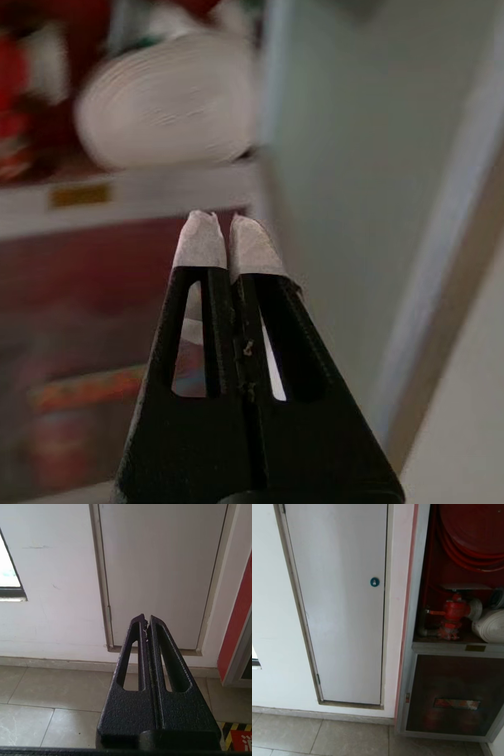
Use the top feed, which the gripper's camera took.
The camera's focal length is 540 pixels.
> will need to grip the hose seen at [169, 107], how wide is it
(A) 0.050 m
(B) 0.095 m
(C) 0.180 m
C
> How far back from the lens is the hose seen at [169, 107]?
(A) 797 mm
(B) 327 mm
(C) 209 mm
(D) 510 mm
A
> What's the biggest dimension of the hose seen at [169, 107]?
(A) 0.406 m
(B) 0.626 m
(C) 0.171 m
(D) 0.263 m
D
